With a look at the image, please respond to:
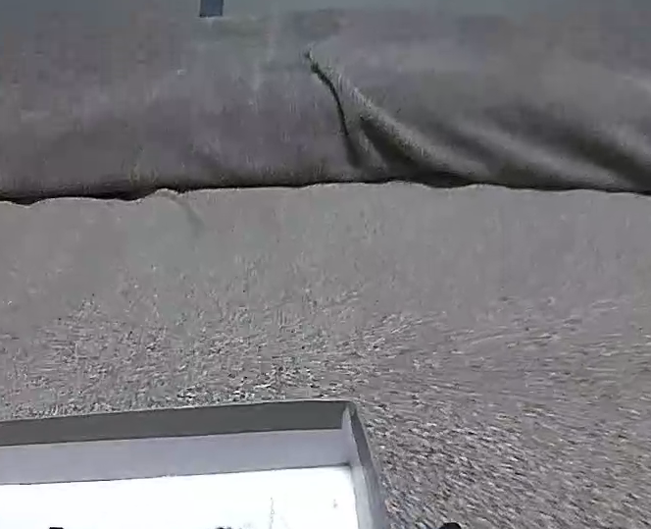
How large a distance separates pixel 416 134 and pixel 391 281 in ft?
0.75

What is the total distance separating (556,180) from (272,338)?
0.37 metres

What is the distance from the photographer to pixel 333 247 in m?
0.47

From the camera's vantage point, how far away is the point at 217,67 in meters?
0.73

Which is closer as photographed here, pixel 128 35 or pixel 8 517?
pixel 8 517

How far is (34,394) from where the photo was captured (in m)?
0.32

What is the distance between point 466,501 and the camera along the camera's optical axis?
230 millimetres

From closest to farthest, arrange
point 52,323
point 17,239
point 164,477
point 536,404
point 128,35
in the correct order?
point 164,477 < point 536,404 < point 52,323 < point 17,239 < point 128,35

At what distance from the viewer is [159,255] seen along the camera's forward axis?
18.95 inches

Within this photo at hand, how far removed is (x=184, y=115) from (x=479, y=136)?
31.0 cm

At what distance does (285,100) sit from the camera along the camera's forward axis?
0.63 meters

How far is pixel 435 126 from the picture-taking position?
58.9cm

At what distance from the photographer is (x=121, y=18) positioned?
2.02 meters

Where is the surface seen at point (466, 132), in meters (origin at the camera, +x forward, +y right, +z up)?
(0.587, 0.141, 0.135)

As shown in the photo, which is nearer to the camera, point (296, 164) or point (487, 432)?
point (487, 432)

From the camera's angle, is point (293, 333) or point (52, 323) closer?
point (293, 333)

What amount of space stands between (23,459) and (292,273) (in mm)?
235

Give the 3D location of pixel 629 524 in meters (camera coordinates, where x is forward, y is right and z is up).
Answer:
(0.208, 0.129, -0.098)

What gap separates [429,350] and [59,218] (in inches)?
16.72

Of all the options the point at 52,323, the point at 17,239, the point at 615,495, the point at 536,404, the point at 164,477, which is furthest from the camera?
the point at 17,239

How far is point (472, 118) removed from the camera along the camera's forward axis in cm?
58.9

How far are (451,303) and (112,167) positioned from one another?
42.3 cm

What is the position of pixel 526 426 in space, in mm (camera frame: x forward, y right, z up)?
(269, 97, -73)
